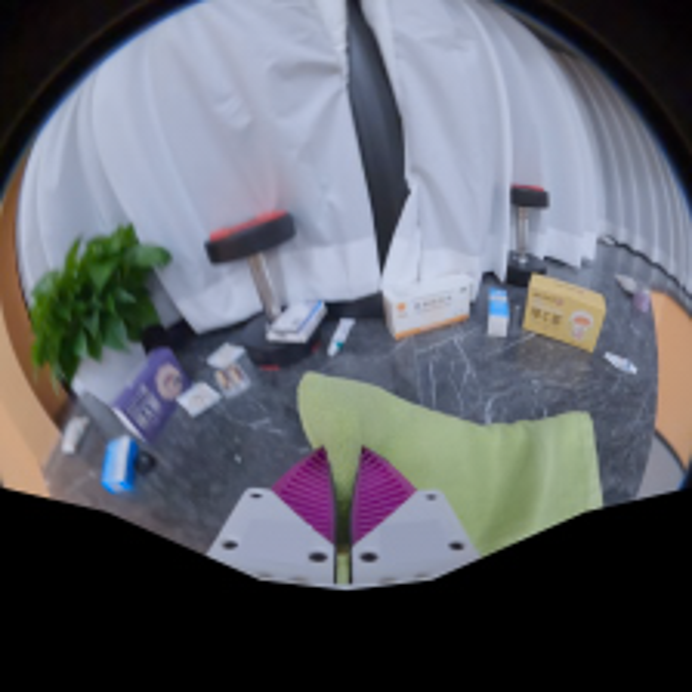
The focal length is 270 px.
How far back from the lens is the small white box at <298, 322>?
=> Roughly 46.8 centimetres from the viewpoint.
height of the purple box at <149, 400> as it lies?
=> It's 9.3 centimetres tall.
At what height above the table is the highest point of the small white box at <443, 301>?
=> It reaches 7.6 centimetres.
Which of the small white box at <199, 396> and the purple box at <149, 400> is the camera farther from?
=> My answer is the small white box.
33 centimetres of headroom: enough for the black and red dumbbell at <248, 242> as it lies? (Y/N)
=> Y
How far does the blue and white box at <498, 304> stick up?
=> It's 4.1 centimetres tall.
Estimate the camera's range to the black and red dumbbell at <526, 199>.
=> The depth is 45.2 centimetres.
